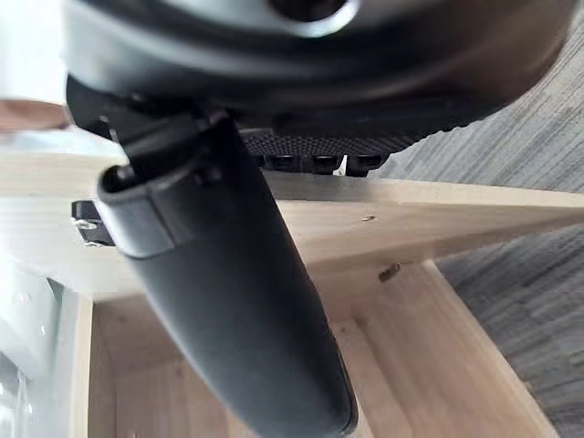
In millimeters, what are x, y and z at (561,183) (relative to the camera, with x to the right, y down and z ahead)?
(549, -79, 569)

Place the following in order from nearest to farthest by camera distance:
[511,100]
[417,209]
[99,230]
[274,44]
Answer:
[274,44], [511,100], [99,230], [417,209]

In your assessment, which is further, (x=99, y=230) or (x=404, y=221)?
(x=404, y=221)

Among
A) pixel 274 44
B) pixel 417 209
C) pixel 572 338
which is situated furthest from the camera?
pixel 572 338

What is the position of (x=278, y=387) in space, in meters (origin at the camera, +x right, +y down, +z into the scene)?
(-0.004, 0.038, 0.063)

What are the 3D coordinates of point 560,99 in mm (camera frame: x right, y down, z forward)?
(544, -254, 561)

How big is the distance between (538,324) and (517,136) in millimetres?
425

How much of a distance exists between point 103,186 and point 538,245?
797mm

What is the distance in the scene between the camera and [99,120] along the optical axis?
0.054 meters

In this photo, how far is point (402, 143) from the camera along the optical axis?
0.244 feet

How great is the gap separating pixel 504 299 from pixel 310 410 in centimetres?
78.0

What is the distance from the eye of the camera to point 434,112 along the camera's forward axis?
0.201ft

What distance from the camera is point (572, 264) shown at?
0.559m

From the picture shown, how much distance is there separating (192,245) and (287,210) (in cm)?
6.0

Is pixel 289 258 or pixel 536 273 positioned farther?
pixel 536 273

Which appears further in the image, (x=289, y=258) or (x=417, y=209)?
(x=417, y=209)

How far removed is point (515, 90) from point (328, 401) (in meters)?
0.087

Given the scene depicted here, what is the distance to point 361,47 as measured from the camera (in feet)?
0.154

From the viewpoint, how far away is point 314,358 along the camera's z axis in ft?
0.219

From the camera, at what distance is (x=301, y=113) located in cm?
6.0

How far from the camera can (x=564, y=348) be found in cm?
56.7

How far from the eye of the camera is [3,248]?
104mm

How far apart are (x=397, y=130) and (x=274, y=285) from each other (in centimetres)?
4.7
